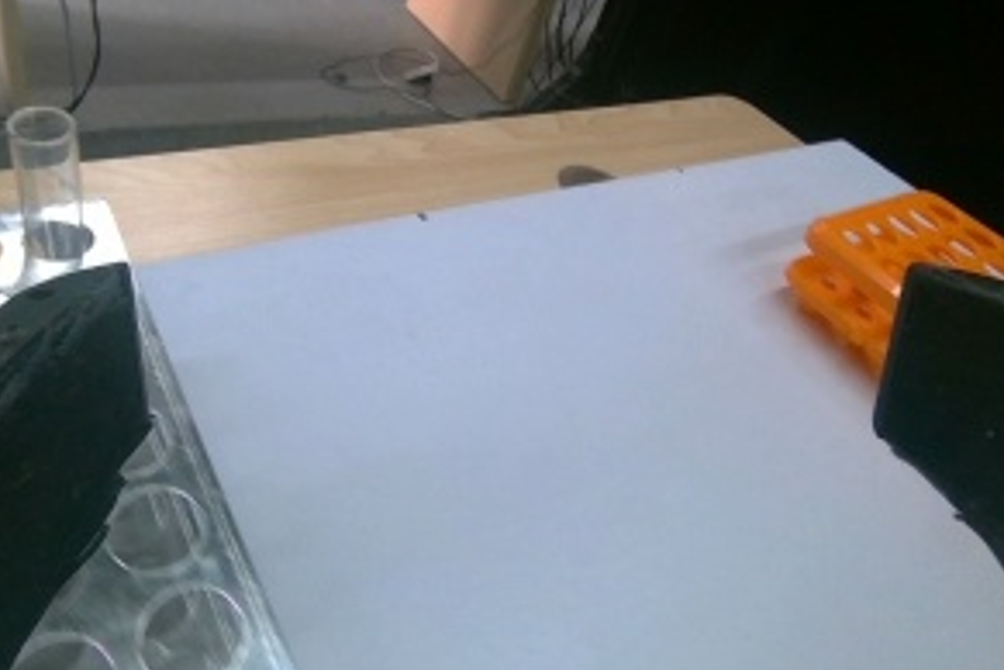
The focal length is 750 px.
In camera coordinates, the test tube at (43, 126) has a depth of 18.2 cm.
